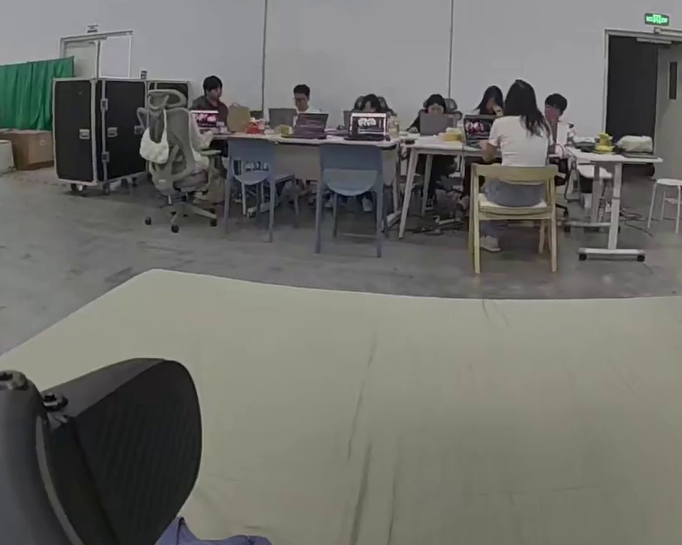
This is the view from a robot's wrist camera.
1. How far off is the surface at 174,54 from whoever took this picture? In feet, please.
20.5
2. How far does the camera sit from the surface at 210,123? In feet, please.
14.1
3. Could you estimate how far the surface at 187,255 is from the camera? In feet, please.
10.9
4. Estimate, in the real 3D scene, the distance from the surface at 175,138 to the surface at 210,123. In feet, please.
2.6
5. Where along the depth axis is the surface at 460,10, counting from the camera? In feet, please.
16.7
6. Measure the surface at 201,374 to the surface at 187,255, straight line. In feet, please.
7.9
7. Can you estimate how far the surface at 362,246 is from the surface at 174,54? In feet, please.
15.7
